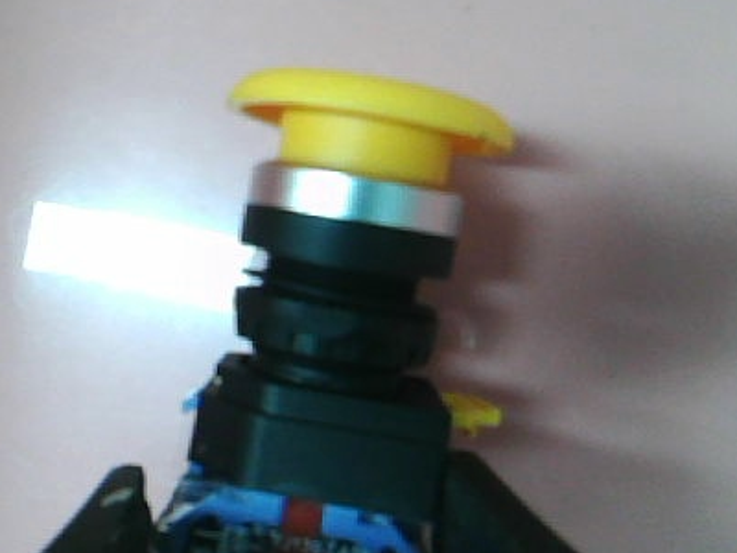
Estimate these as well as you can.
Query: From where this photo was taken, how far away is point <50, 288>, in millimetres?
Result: About 142 mm
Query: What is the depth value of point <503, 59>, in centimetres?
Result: About 14.5 cm
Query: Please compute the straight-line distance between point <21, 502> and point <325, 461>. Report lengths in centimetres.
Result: About 6.5 cm
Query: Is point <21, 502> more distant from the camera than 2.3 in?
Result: Yes
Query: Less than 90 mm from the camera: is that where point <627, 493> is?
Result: No
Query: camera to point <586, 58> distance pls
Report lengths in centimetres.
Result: About 14.6 cm
